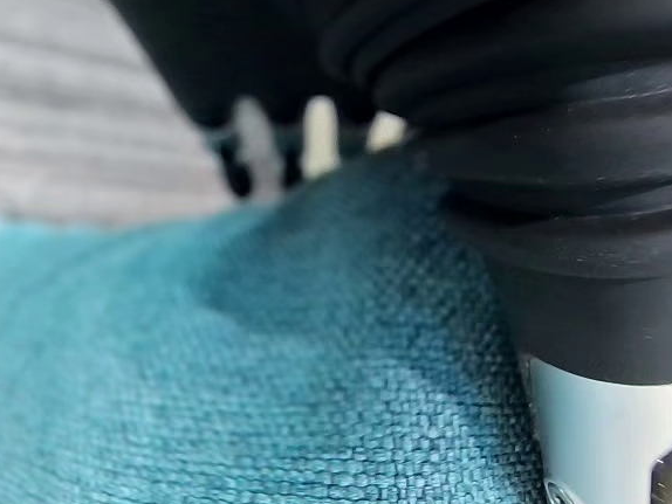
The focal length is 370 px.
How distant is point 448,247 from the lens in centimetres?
8.8

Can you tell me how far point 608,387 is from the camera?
61 millimetres

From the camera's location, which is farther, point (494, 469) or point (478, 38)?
point (494, 469)

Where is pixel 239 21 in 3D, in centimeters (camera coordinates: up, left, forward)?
(5.9, 2.5, 9.8)

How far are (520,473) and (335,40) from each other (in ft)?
0.313

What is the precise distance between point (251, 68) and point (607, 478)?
0.134 m

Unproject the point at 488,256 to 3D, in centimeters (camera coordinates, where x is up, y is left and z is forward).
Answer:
(-0.1, -2.7, 6.6)

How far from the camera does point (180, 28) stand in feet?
0.328

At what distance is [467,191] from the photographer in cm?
6.6

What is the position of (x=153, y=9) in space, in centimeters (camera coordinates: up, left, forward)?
(6.0, 4.5, 9.4)

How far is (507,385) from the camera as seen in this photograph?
0.264ft

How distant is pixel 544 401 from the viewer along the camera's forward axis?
7.1 cm

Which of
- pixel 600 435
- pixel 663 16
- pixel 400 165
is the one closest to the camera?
pixel 663 16

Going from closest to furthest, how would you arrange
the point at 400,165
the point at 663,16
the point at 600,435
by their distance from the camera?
1. the point at 663,16
2. the point at 600,435
3. the point at 400,165

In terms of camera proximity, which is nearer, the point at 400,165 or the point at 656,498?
the point at 656,498

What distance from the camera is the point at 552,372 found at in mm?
67

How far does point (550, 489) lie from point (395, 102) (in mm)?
87

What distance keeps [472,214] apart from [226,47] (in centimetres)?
8.6

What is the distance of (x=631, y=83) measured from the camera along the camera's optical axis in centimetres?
4.8

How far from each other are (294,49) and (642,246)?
3.87 inches

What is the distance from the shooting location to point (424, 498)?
7.1 cm

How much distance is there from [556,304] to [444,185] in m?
0.032

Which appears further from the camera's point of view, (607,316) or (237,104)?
(237,104)
